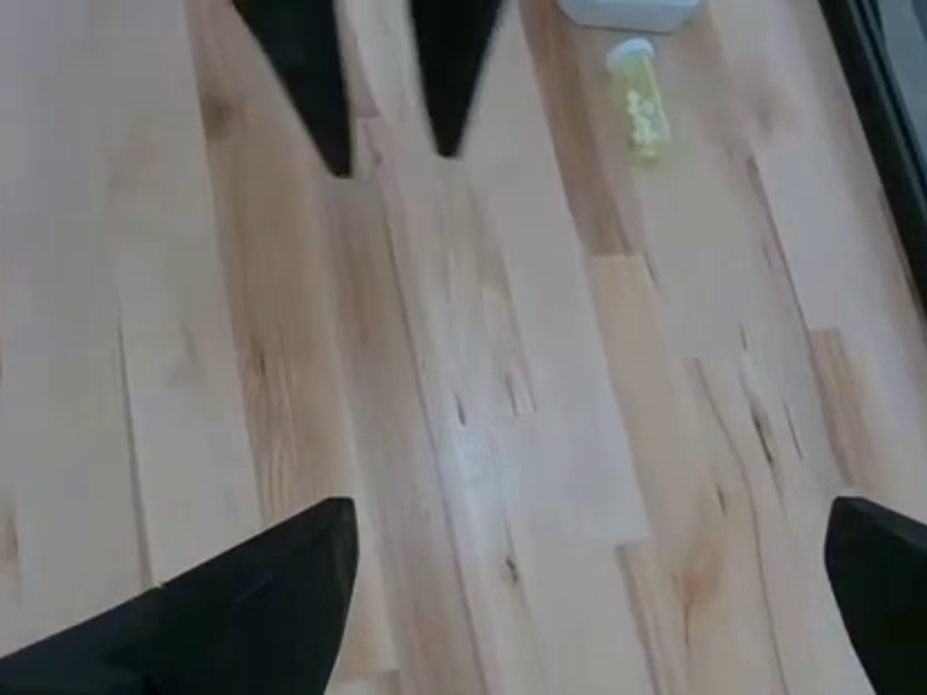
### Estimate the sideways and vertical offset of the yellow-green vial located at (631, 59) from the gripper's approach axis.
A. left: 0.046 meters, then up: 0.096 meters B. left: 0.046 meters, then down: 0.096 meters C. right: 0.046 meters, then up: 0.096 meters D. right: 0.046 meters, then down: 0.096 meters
C.

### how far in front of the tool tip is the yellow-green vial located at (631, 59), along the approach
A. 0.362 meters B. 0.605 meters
A.

